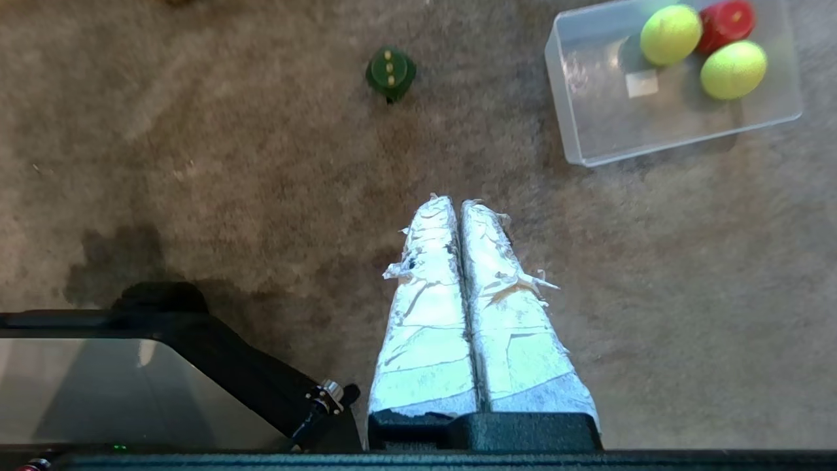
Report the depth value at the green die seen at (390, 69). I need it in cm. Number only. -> 52.1
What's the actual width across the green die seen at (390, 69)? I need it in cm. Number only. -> 5.8
